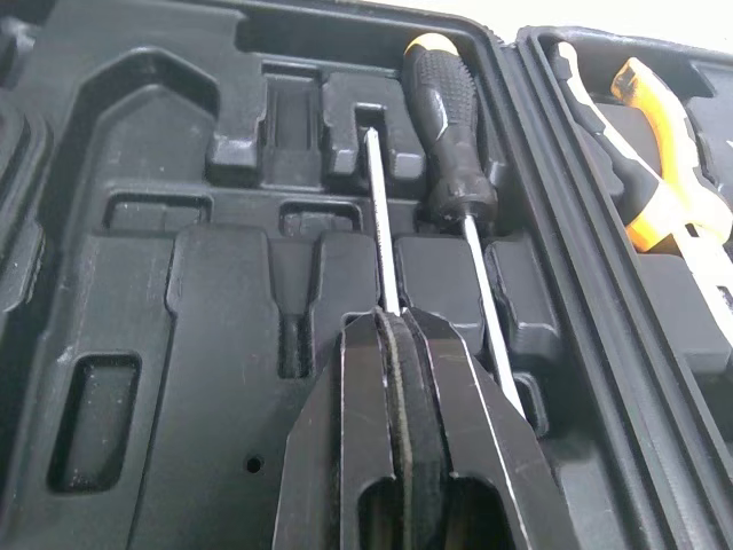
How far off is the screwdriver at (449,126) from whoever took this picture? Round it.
Estimated at 15cm.
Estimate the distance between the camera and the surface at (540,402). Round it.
Estimated at 11cm.
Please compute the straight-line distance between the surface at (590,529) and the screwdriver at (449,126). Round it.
They're about 12cm apart.
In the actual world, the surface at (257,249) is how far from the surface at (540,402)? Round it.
8cm or so.
